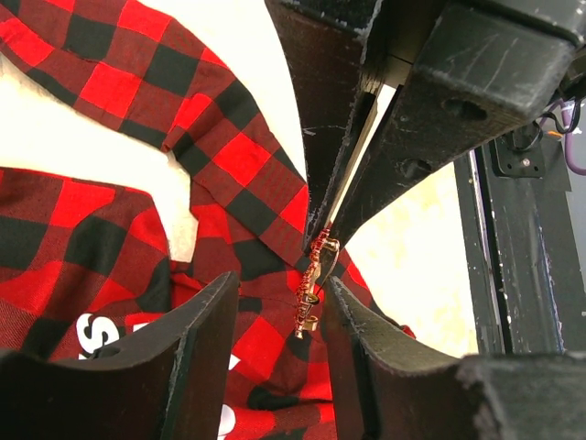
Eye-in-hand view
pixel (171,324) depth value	0.090 m
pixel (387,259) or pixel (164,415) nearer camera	pixel (164,415)
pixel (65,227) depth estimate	0.272 m
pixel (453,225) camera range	0.383 m
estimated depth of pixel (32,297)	0.225 m
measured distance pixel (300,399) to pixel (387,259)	0.160 m
